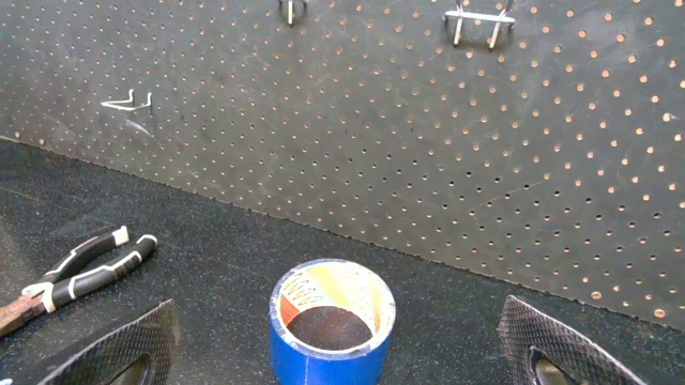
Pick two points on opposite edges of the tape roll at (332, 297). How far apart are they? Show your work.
Real span ≈ 8.2 cm
Edges: (271, 321), (393, 321)
Span in pixels = 393 - 271 = 122 px
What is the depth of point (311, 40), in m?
0.338
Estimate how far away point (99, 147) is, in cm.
48.2
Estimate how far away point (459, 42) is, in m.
0.298
